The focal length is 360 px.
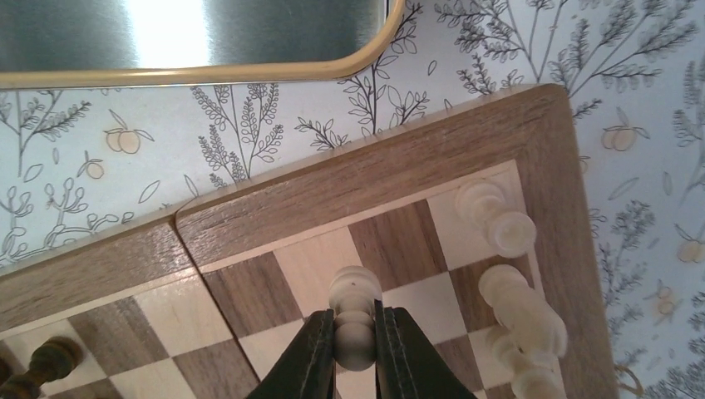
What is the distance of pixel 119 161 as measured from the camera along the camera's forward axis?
0.147 metres

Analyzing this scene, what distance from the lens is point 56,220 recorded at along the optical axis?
154 millimetres

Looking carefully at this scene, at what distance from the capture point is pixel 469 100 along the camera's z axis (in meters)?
0.140

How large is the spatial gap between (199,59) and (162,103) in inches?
0.95

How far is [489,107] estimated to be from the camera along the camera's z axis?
0.389 ft

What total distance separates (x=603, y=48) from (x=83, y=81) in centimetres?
19.9

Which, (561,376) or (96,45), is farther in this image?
(561,376)

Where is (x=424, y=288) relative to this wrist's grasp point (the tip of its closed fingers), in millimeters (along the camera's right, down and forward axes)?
(25, -1, 42)

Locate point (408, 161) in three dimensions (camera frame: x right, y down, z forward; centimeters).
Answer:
(1.9, -1.4, 12.2)

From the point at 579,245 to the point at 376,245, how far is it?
2.99 inches

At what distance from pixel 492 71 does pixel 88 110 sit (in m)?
0.160

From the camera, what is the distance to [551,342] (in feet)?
0.333

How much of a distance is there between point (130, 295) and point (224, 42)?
4.03 inches

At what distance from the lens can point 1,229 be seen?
0.155 m

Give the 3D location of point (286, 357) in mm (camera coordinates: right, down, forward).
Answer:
(-13, 29, 66)

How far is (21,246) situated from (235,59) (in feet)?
0.426

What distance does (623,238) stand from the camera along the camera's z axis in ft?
0.521

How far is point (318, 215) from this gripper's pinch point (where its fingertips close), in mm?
46

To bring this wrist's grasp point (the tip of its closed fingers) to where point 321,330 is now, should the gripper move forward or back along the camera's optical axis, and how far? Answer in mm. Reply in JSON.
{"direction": "back", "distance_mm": 17}

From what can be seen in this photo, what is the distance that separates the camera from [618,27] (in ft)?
0.436

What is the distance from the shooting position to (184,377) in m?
0.148

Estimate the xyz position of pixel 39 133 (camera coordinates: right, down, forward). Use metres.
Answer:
(-0.127, -0.028, 0.143)

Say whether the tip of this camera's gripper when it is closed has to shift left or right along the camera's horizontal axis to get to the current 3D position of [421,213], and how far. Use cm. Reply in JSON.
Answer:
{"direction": "right", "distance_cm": 2.2}
